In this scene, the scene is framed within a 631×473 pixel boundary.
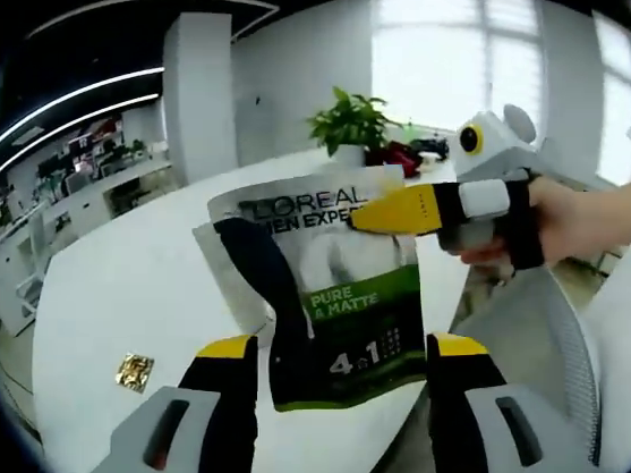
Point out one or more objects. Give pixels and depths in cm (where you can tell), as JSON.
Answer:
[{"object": "potted plant", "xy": [351, 126], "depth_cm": 86.3}, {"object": "grey mesh chair", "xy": [555, 364]}, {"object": "white table", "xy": [119, 285]}, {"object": "small gold packet", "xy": [134, 372]}]

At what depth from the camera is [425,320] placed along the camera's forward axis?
31.4 centimetres

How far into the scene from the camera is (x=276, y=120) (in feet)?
9.303

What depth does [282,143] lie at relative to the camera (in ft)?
9.688

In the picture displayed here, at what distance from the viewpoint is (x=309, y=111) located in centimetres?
253.3

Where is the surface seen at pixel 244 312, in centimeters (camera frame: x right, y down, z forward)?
(-8.4, 8.8, 26.2)

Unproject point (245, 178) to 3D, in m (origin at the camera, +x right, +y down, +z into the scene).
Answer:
(-0.327, -0.264, 1.053)

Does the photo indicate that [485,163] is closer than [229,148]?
Yes

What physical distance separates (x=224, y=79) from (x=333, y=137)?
229.9 centimetres

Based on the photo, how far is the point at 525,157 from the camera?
124 millimetres

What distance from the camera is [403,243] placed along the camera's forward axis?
0.128m

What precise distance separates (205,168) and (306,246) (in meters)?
2.901

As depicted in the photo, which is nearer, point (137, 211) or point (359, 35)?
point (137, 211)

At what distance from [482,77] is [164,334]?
8.096ft

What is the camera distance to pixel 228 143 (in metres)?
2.717

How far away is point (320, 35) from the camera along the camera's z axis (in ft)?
6.572

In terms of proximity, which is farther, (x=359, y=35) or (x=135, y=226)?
(x=359, y=35)

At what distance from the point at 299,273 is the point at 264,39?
3610mm
